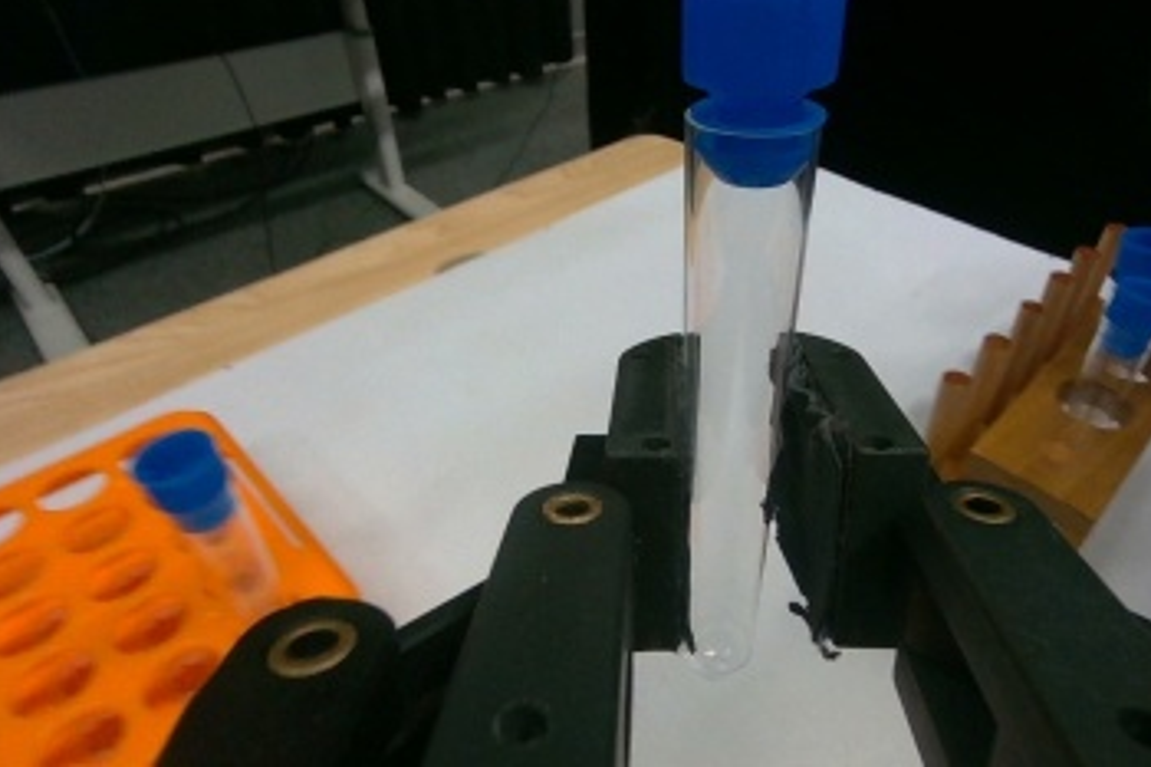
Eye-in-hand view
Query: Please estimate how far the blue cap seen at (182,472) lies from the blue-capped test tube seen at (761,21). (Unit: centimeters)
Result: Approx. 15.0 centimeters
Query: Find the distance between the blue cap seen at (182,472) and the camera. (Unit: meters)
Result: Approx. 0.148 meters
